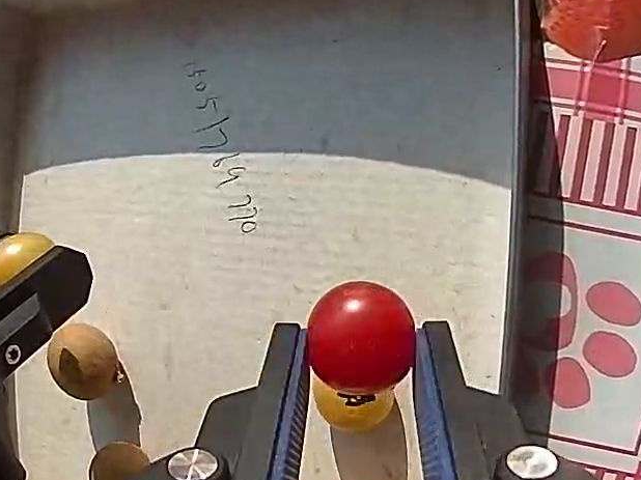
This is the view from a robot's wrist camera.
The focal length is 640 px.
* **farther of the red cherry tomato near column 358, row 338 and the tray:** the tray
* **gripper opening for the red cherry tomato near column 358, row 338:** 2.0 centimetres
